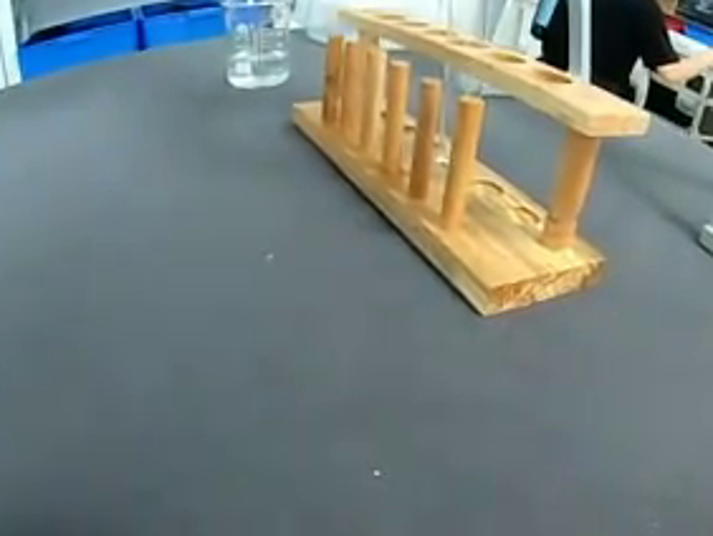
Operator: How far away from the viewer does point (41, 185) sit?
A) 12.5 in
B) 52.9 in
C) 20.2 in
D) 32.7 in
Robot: A) 12.5 in
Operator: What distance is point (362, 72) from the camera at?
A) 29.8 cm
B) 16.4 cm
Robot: A) 29.8 cm
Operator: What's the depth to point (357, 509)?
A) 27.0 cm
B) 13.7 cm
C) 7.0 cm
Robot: B) 13.7 cm
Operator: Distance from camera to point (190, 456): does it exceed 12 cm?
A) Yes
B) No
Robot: A) Yes
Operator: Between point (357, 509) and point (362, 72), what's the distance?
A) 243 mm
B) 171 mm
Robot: A) 243 mm
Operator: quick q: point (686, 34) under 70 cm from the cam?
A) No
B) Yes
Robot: A) No
